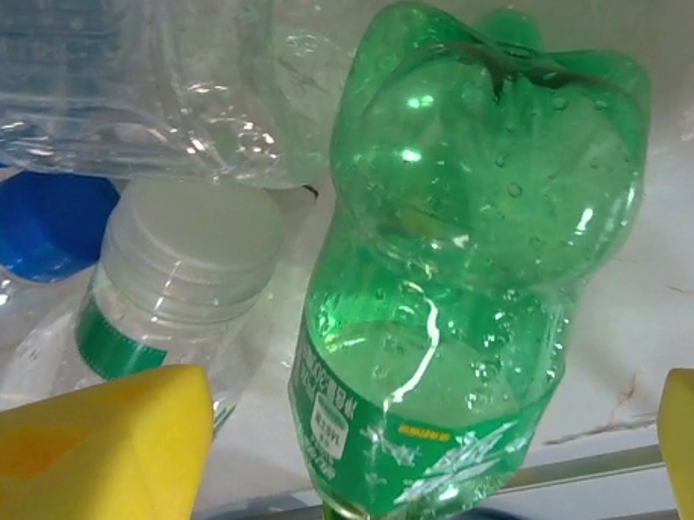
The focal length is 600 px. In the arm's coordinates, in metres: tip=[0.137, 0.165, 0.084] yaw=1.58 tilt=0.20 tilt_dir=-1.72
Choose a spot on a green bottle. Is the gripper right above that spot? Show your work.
Green bottle: at (470, 275)
Going straight down, the gripper lands at: (455, 330)
Gap right in the image ≈ 0.002 m
Gap up in the image ≈ 0.012 m
Image right, in the arm's axes = (cos(yaw), sin(yaw)) = (cos(1.58), sin(1.58)) = (-0.009, 1.000)
Image up, in the arm's axes = (-sin(yaw), cos(yaw)) = (-1.000, -0.009)
Move = gap right * image right + gap up * image up = 0.002 * (-0.009, 1.000) + 0.012 * (-1.000, -0.009) = (-0.012, 0.002) m
Target = tip + move = (0.137, 0.165) + (-0.012, 0.002) = (0.125, 0.167) m
Distance to move = sqrt((-0.012)^2 + 0.002^2) = 0.012 m
Lined up (within 0.02 m)? 0.012 < 0.02, so yes
